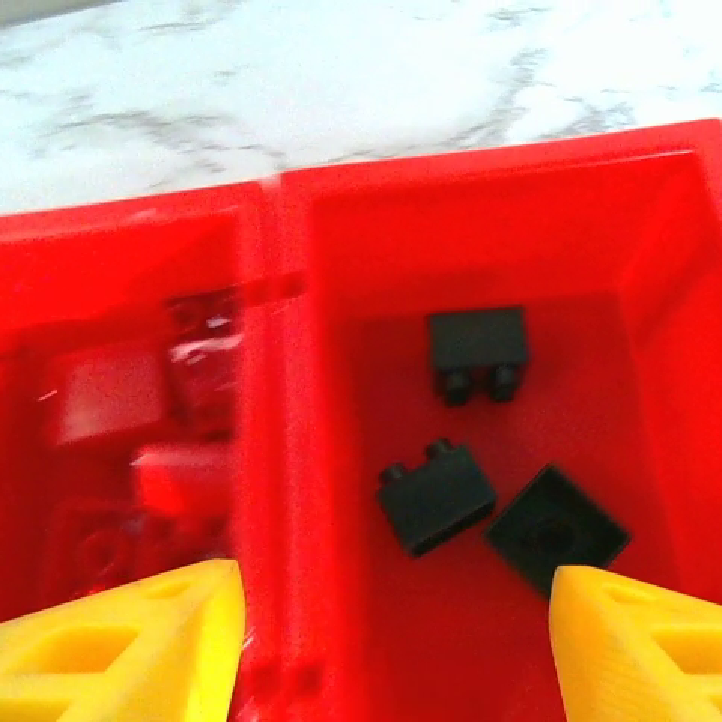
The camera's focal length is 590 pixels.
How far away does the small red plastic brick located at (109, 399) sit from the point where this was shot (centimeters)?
19.3 cm.
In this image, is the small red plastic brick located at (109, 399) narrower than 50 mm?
Yep.
